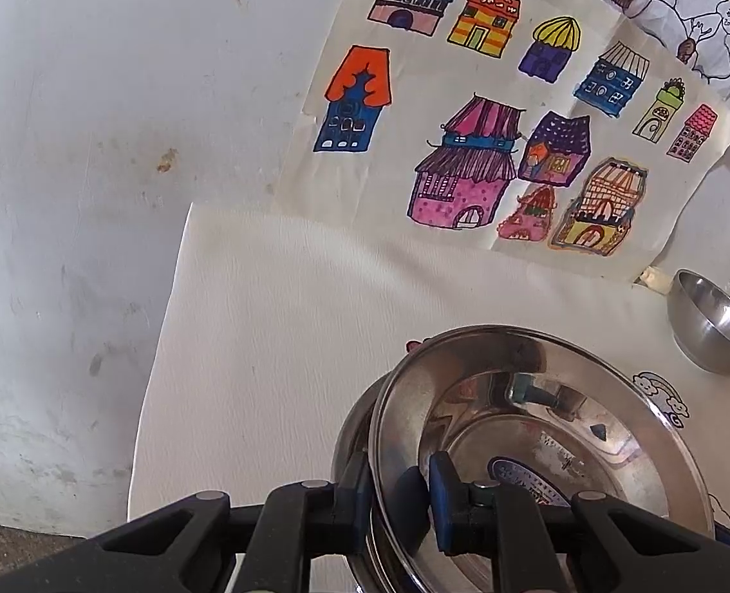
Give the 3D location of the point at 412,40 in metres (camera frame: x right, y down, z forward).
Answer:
(0.027, -0.168, 0.282)

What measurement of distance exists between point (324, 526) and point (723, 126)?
469 millimetres

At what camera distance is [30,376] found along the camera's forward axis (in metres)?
0.40

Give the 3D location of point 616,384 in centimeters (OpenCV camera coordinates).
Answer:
(11.7, 3.9, 20.0)

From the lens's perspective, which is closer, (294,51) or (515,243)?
(294,51)

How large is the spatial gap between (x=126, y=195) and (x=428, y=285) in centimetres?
22.8

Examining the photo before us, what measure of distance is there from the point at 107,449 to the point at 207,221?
0.35 meters

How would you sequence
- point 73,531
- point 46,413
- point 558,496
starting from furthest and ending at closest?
point 73,531 > point 46,413 > point 558,496

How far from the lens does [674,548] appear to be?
0.07 meters

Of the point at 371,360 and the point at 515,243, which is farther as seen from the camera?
the point at 515,243

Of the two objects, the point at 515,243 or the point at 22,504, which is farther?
the point at 22,504

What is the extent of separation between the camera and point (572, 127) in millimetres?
336

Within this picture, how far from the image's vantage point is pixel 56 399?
430 mm

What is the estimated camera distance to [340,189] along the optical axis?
345 millimetres

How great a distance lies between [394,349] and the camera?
0.887 ft

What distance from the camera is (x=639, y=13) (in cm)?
27.7

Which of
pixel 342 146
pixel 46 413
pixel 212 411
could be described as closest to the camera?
pixel 212 411

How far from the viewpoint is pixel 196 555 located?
0.07 meters

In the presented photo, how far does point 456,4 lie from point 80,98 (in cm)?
25.1

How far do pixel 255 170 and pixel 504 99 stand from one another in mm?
183

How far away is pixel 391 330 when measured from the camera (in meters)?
0.28

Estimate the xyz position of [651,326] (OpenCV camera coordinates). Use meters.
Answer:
(0.267, 0.023, 0.394)

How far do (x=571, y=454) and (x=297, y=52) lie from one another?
27.6 centimetres
